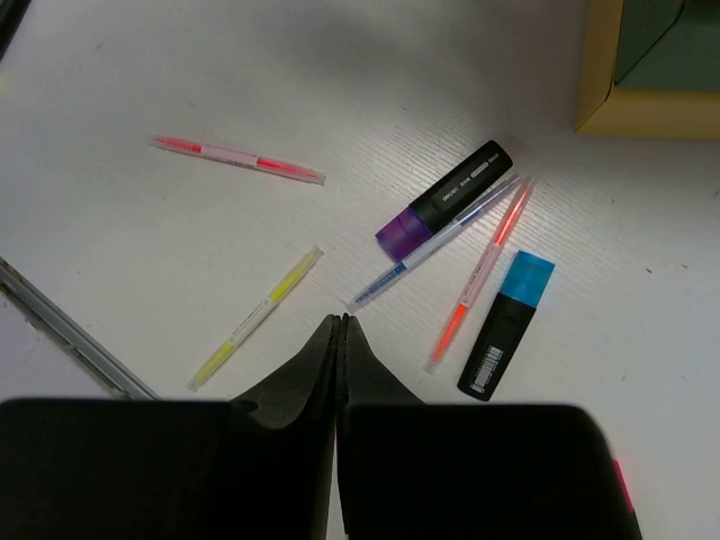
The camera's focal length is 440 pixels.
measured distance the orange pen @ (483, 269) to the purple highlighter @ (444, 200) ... 54 millimetres
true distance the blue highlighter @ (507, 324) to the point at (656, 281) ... 103 millimetres
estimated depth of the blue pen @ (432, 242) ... 312 millimetres
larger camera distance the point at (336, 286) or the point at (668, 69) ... the point at (336, 286)
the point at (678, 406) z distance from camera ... 289 millimetres
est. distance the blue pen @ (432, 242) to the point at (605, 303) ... 124 millimetres
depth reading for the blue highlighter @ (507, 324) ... 296 millimetres
